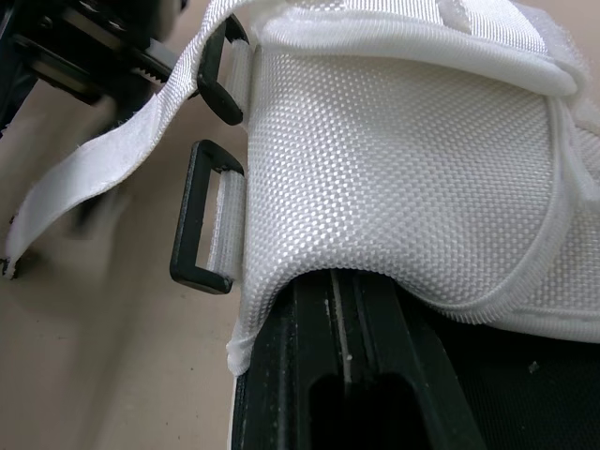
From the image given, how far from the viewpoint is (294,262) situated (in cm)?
6.3

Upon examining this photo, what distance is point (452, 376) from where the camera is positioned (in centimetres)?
5.9

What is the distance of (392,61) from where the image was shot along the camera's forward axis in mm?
79

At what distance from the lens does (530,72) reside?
0.085m

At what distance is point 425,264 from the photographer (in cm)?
6.4

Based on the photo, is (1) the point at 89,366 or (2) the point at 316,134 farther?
(1) the point at 89,366

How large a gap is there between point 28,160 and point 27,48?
2.97 inches

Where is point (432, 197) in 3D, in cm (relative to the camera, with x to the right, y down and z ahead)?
(2.5, -0.5, 6.9)

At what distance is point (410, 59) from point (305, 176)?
0.036 meters

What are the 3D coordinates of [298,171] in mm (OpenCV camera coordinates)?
(-1, -11, 71)

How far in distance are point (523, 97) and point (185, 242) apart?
87 mm

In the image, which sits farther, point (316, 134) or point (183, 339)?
point (183, 339)

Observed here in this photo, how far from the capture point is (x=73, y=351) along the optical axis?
0.136 m

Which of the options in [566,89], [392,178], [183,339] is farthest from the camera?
[183,339]

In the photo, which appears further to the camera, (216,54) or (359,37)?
(216,54)

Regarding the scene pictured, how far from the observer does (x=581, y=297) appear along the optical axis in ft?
0.274

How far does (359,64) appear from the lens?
0.258ft

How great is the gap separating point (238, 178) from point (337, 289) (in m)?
0.052

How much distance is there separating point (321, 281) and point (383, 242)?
13 millimetres

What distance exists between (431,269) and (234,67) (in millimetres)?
79

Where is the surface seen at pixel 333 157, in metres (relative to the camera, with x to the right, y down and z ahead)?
(0.006, -0.013, 0.071)

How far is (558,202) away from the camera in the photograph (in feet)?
0.264

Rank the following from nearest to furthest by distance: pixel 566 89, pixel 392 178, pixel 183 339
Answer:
pixel 392 178 → pixel 566 89 → pixel 183 339
